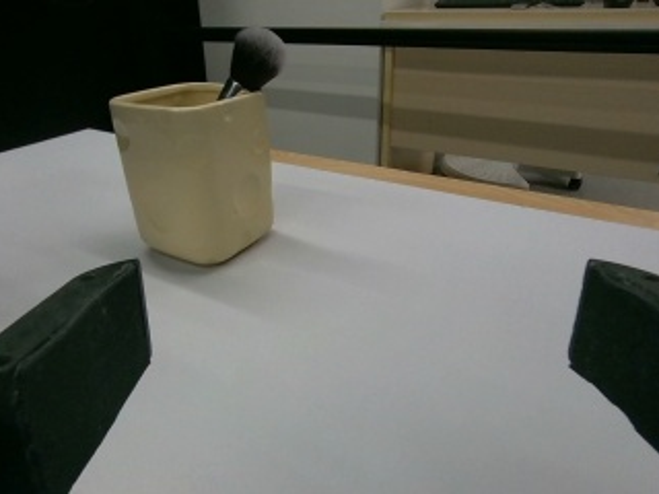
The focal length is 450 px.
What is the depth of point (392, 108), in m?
1.507
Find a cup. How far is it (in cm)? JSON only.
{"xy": [196, 169], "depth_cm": 27.0}
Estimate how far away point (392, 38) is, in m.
1.103
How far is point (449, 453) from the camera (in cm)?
17.8
